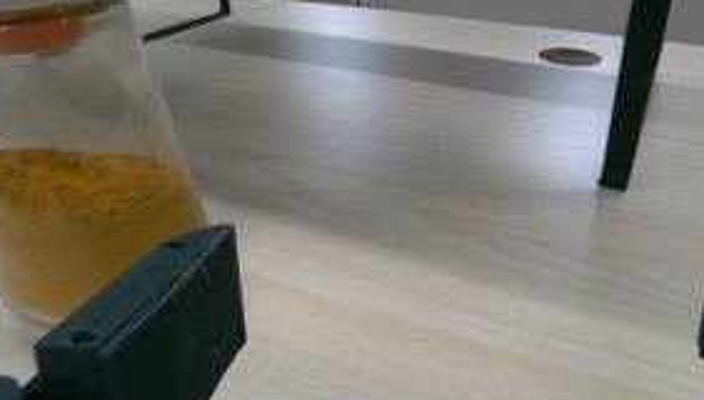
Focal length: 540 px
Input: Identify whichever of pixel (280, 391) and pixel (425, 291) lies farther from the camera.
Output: I'd go with pixel (425, 291).
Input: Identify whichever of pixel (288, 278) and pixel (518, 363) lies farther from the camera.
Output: I'd go with pixel (288, 278).
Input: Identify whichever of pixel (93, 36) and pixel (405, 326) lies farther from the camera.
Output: I'd go with pixel (405, 326).
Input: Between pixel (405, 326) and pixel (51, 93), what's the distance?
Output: Straight line: 12.9 centimetres.
